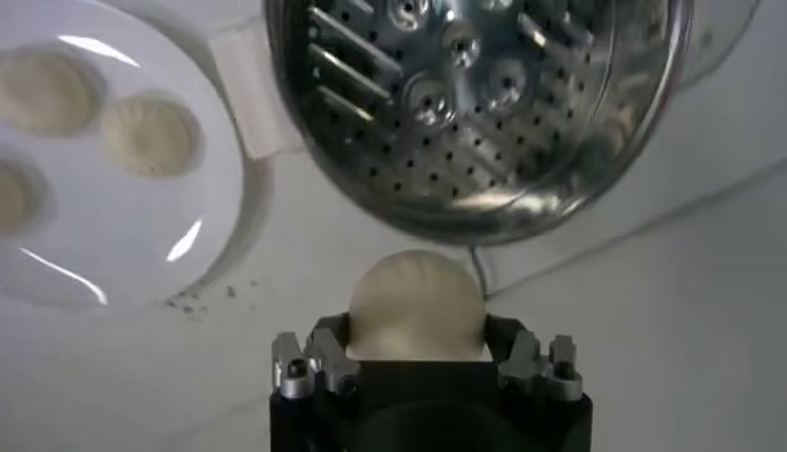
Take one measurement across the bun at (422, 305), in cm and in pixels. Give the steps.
True size ~ 7.9 cm
Edges: (349, 305), (485, 305)
Size in pixels = 485 - 349 = 136 px
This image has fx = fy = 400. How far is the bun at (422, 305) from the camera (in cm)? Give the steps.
Depth = focal length * true size / size in pixels = 400 * 7.9 / 136 = 23.2 cm
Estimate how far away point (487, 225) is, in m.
0.309
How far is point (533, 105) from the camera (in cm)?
34.5
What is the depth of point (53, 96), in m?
0.395
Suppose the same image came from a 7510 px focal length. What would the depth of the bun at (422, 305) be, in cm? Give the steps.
Depth = focal length * true size / size in pixels = 7510 * 7.9 / 136 = 436.2 cm
